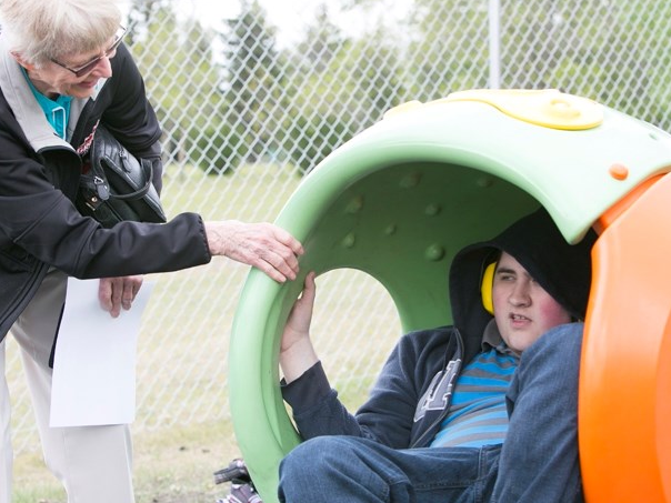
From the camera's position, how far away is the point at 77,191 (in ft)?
8.74

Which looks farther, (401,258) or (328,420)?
(401,258)

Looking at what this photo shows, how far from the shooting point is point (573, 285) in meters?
2.60

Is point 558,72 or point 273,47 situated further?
point 558,72

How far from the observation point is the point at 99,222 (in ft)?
8.75

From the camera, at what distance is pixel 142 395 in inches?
226

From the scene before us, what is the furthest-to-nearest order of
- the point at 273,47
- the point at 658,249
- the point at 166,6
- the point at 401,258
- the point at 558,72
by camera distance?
the point at 558,72 → the point at 273,47 → the point at 166,6 → the point at 401,258 → the point at 658,249

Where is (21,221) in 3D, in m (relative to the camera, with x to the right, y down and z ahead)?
(-0.70, -0.07, 2.39)

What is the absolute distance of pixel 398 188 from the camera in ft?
9.70

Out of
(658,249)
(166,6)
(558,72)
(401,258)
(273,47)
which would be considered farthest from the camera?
(558,72)

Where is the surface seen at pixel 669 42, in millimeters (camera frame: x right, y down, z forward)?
(2414, -1511, 7615)

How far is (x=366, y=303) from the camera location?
572 cm

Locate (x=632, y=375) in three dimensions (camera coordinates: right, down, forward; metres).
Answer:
(0.56, 0.23, 1.98)

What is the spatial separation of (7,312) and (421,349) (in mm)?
1133

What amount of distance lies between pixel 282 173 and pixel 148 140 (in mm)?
2854

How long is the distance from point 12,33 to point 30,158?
29 centimetres

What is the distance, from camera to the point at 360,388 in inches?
213

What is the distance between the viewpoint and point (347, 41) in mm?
6112

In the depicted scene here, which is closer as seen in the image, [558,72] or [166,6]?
[166,6]

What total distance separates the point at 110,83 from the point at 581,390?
142 cm

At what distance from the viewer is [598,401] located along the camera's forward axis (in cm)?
200

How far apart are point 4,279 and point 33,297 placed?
5.9 inches

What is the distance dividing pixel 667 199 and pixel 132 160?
4.58 feet
